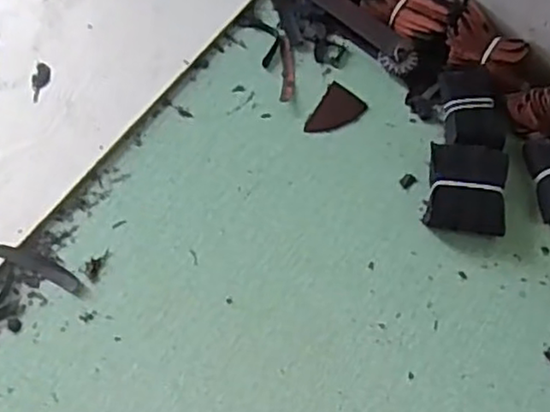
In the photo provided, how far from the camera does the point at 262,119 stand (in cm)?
56.5

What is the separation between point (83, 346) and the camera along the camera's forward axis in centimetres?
49.1

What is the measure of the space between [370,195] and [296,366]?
0.149 m

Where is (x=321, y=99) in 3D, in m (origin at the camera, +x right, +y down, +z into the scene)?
(0.040, -0.090, 0.570)

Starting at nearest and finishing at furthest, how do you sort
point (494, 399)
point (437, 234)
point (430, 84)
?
point (494, 399) < point (437, 234) < point (430, 84)

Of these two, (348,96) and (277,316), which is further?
(348,96)

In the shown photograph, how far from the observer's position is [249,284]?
505 millimetres

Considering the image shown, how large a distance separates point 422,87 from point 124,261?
0.938 feet

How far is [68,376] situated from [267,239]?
0.174m

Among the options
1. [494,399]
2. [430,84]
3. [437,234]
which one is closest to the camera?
[494,399]

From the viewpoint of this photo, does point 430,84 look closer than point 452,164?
No

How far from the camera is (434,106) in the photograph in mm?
563

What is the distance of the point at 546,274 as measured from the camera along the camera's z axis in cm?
50.4

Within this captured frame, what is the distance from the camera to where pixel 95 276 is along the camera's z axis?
0.513 meters

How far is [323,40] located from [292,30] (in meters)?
0.029

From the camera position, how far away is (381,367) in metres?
0.478

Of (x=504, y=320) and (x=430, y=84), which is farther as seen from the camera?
(x=430, y=84)

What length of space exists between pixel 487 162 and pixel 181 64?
269mm

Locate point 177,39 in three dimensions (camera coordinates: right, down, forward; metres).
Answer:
(-0.083, -0.143, 0.594)

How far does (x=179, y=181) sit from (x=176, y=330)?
4.79 inches

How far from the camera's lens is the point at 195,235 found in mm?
523

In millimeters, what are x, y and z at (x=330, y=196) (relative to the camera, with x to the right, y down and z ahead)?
(45, -8, 534)

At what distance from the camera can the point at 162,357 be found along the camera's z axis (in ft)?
1.593
